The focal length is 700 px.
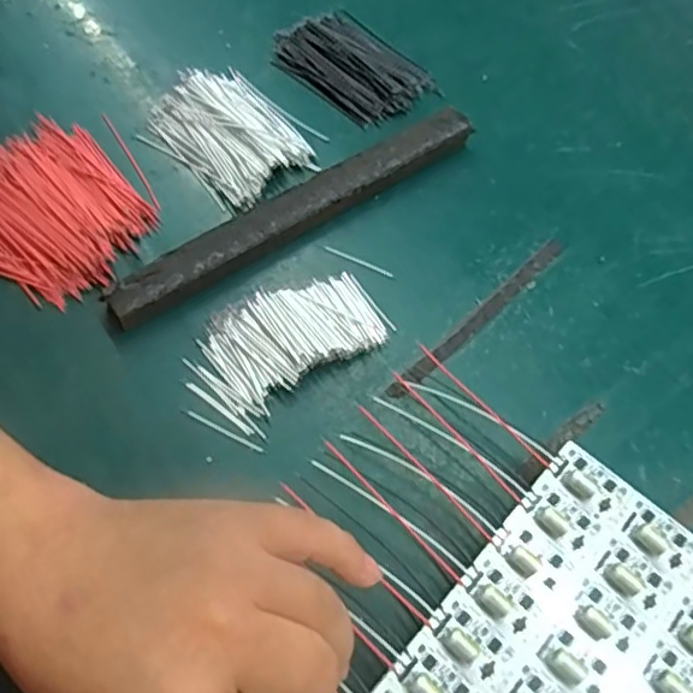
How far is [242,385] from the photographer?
1.134 feet

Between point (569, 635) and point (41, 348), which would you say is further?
point (41, 348)

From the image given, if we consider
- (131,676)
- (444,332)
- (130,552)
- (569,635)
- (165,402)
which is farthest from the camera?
(444,332)

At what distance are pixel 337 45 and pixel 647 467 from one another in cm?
31.9

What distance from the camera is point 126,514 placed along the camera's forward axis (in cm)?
24.9

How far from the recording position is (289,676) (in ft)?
0.736

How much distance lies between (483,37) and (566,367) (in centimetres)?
26.2

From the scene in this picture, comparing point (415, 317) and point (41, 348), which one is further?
point (415, 317)

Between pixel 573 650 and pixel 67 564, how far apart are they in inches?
7.92

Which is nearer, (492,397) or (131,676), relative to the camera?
(131,676)

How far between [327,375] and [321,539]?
114mm

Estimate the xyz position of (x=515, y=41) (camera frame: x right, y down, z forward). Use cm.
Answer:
(12.0, -21.9, 49.7)

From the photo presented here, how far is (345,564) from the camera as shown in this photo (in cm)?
26.5

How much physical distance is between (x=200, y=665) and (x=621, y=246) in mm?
331

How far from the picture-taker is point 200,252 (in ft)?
1.189

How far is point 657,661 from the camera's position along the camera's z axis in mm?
294

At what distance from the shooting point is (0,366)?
0.338 metres

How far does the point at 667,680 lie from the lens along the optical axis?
28.6 cm

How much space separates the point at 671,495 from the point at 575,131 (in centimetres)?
23.8

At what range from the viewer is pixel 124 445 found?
1.079 feet

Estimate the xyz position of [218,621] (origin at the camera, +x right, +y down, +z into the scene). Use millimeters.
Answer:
(-40, 85, 217)

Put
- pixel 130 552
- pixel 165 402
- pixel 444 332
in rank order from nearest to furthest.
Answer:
pixel 130 552, pixel 165 402, pixel 444 332

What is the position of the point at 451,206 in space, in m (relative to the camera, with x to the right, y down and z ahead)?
(0.062, -0.084, 0.415)
